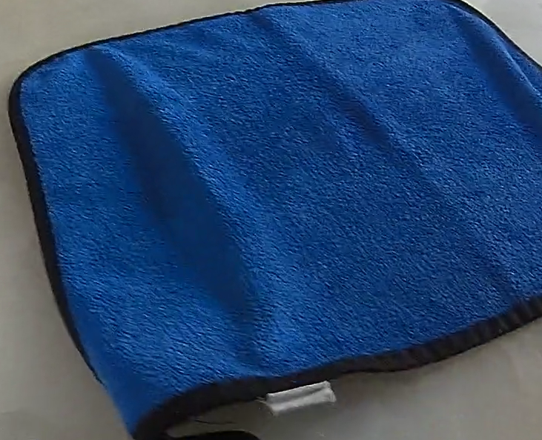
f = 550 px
Along the viewing direction, how far away is the surface at (349,217)?
~22.7cm
For this image, determine the depth of the surface at (451,153).
~26.5cm
Can you tell how far the surface at (70,220) is from the camera?
~21.6cm
So how far away from us is the surface at (71,352) in this picture?
~18.3cm
Tell me the distance between the camera and the surface at (499,115).
~29.6cm
